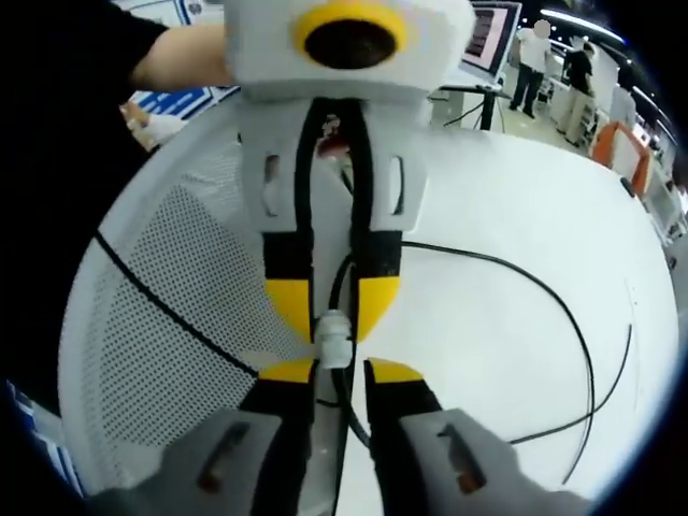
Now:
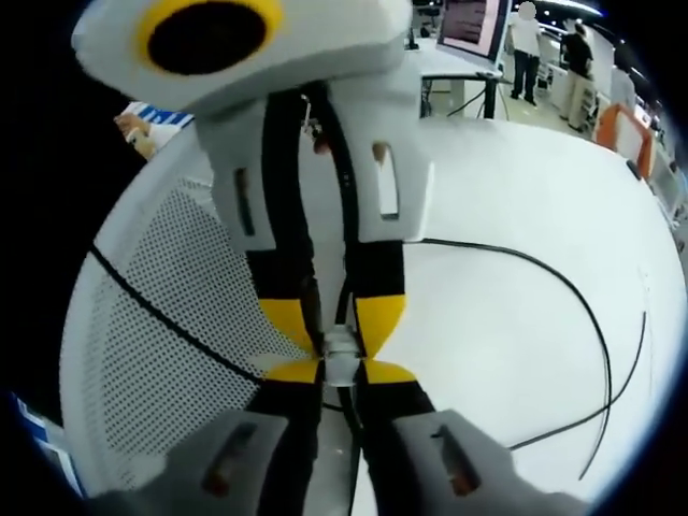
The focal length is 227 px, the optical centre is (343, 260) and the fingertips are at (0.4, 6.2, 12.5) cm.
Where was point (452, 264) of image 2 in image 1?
[440, 269]
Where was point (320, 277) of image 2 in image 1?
[316, 267]
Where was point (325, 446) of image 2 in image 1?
[317, 446]
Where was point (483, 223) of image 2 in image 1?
[472, 230]
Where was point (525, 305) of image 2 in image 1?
[509, 312]
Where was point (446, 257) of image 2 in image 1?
[436, 262]
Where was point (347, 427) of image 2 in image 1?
[336, 424]
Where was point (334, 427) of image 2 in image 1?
[325, 425]
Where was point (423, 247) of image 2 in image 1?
[414, 251]
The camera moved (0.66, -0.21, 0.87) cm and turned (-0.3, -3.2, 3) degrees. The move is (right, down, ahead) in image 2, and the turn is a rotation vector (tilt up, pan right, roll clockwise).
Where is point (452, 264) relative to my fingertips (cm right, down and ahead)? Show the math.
Same point in image 1: (440, 269)
Lens distortion: small
Without the rotation = (440, 269) rotated by (0.3, 3.2, -3) degrees = (456, 262)
Parallax in x = 456 - 452 = 4 px, too small to triangulate
Depth: about 25.4 cm
Right of the camera: about 13.2 cm
Down from the camera: about 0.6 cm
Offset = (right, down, depth) - fingertips = (13.2, 0.6, 25.4) - (0.4, 6.2, 12.5) = (12.8, -5.6, 12.9) cm
Would the fingertips close on that exact spot? no
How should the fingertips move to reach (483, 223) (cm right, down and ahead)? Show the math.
Same point in image 1: (472, 230)
Lens distortion: too large to triangulate
Depth: about 27.3 cm
Right of the camera: about 19.7 cm
Down from the camera: about -5.2 cm
Offset = (right, down, depth) - fingertips = (19.7, -5.2, 27.3) - (0.4, 6.2, 12.5) = (19.3, -11.4, 14.8) cm
Would the fingertips close on that exact spot? no
